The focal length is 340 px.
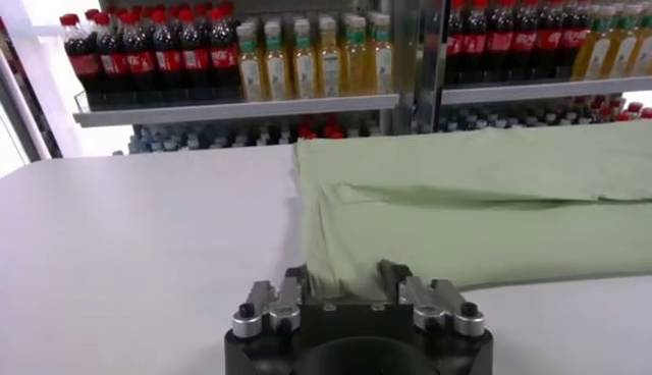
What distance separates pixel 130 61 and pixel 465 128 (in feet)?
3.36

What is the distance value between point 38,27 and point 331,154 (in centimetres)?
157.5

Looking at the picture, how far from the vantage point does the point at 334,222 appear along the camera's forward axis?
0.946 feet

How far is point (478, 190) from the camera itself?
12.47 inches

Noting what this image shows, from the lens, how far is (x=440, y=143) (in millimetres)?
414

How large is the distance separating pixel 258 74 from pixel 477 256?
2.597 feet

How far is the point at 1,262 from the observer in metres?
0.26

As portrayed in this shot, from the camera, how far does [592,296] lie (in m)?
0.21

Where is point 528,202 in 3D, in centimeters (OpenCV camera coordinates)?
(18.6, 1.3, 30.8)

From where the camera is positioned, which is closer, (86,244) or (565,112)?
(86,244)

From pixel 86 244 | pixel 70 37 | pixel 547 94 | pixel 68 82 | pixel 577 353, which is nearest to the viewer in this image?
pixel 577 353

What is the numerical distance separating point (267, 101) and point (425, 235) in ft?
2.46

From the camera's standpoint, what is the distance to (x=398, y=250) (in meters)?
0.27

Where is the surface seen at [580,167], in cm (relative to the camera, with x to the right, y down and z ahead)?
(27.4, -2.3, 35.9)

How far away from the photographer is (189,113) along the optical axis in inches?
35.76

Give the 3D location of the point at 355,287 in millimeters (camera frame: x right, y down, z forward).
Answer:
(20, 72, 242)

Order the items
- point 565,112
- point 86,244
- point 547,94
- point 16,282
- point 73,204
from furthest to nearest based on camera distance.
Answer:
point 565,112 → point 547,94 → point 73,204 → point 86,244 → point 16,282

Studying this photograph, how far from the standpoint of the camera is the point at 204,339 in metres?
0.20

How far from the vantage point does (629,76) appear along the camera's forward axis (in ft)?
3.22

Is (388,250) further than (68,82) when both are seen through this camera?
No

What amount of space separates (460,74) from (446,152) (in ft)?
2.24

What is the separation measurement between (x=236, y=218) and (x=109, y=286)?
0.356ft

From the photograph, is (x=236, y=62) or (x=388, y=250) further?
(x=236, y=62)
